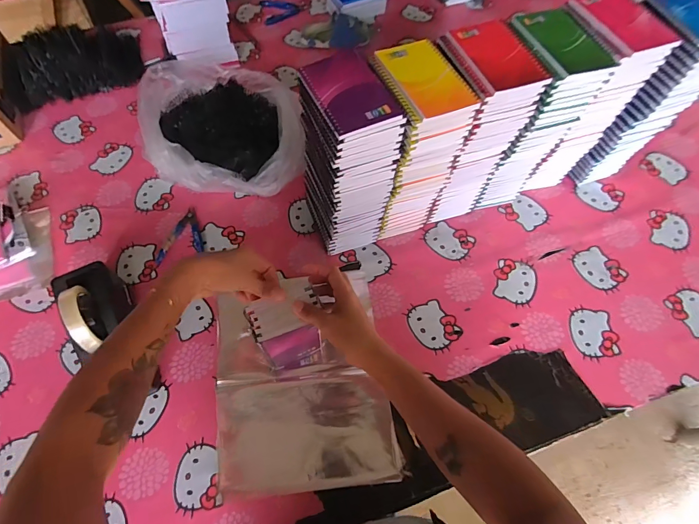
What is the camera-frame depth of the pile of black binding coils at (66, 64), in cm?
83.0
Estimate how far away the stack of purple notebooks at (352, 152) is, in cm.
57.4
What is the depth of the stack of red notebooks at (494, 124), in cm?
59.9
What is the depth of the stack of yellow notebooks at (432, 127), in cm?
58.1
